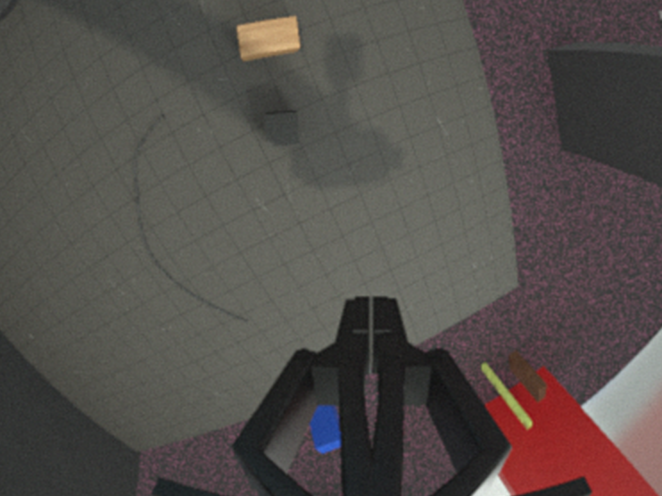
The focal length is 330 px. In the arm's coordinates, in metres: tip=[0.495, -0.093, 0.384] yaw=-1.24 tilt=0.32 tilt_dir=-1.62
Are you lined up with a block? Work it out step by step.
Block: pixel (268, 38)
Where the gripper would land: (301, 168)
Error right in the image ≈ -0.031 m
Error up in the image ≈ 0.154 m
Image right, in the arm's axes = (cos(yaw), sin(yaw)) = (cos(-1.24), sin(-1.24)) = (0.325, -0.946)
Image up, in the arm's axes = (-sin(yaw), cos(yaw)) = (0.946, 0.325)
Move = error right * image right + error up * image up = -0.031 * (0.325, -0.946) + 0.154 * (0.946, 0.325) = (0.136, 0.079) m
Target = tip + move = (0.495, -0.093) + (0.136, 0.079) = (0.631, -0.014) m
Distance to move = sqrt(0.136^2 + 0.079^2) = 0.157 m
Lined up (within 0.02 m)? 0.157 >= 0.02, so no
